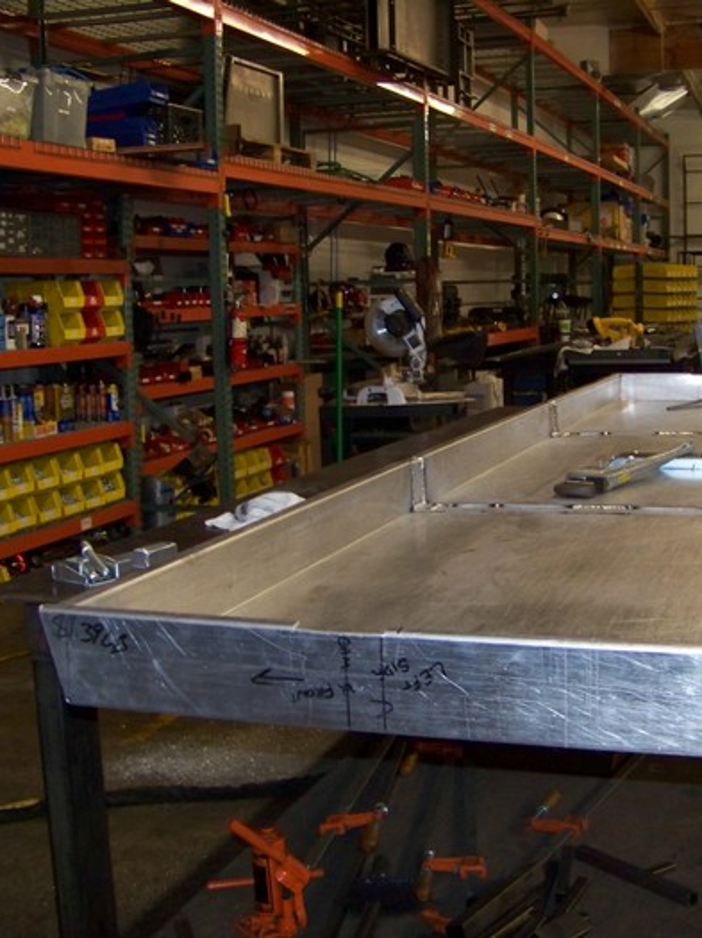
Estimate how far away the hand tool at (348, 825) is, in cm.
350.8
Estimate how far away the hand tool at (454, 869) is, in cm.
326.1
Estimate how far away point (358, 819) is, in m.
3.51
